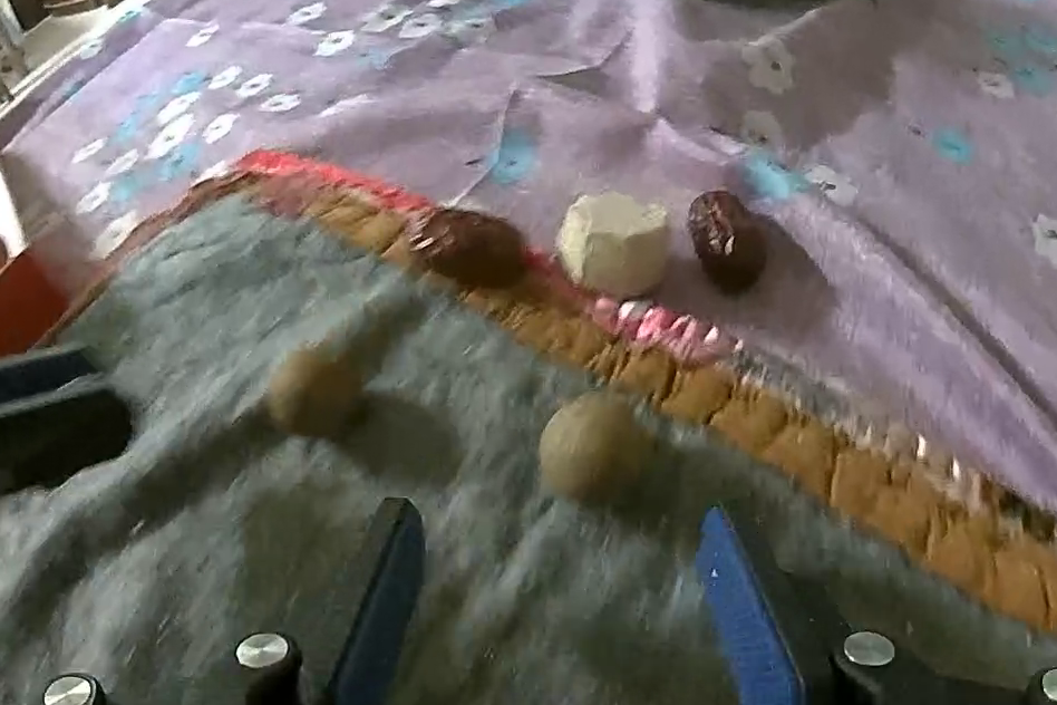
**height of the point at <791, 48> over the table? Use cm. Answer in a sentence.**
Measured up from the table, the point at <791, 48> is at 1.6 cm.

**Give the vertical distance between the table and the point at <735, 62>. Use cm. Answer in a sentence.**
Measured up from the table, the point at <735, 62> is at 1.9 cm.

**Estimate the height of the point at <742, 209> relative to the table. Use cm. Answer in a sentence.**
Measured up from the table, the point at <742, 209> is at 1.7 cm.

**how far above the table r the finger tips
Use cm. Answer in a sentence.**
To bring its tips level with the table, the hand must descend 1.6 cm.

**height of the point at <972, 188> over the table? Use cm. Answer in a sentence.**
Measured up from the table, the point at <972, 188> is at 0.0 cm.

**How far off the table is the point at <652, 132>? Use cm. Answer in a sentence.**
The point at <652, 132> is 1.6 cm above the table.

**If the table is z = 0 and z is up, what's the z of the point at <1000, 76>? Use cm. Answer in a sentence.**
Relative to the table, the height of the point at <1000, 76> is 0.0 cm.

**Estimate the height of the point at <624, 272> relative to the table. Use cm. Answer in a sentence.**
Relative to the table, the height of the point at <624, 272> is 1.8 cm.

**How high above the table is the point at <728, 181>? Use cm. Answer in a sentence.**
Measured up from the table, the point at <728, 181> is at 1.7 cm.

